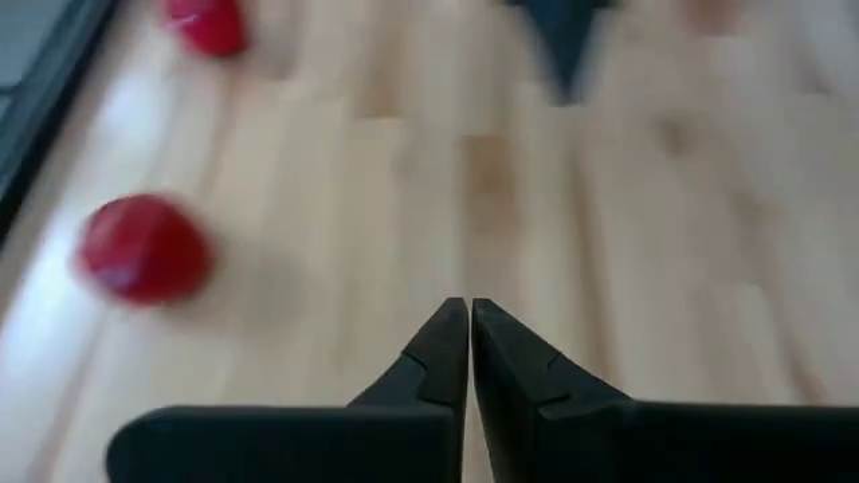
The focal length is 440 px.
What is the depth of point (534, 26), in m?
0.229
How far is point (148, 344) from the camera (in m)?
0.264
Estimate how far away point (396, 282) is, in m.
0.269
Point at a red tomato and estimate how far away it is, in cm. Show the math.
Position in the image: (144, 252)
Opposite edges: (102, 207), (185, 296)
Span in the image = √((185 − 102)² + (296 − 207)²) = 122 px
Physical span ≈ 6.6 cm
Depth = focal length × physical span ÷ span in the image = 440 × 6.6 ÷ 122 = 23.8 cm
